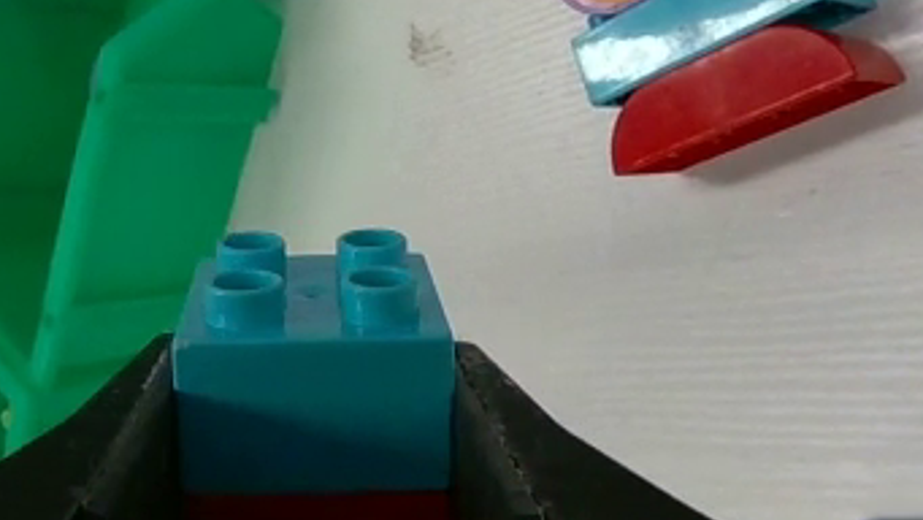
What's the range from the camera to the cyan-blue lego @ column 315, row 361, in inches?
4.6 in

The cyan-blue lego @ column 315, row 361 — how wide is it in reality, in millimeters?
31 mm

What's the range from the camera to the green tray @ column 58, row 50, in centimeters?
45.9 cm

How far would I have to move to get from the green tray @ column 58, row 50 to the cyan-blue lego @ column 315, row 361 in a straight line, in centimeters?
37.0 cm

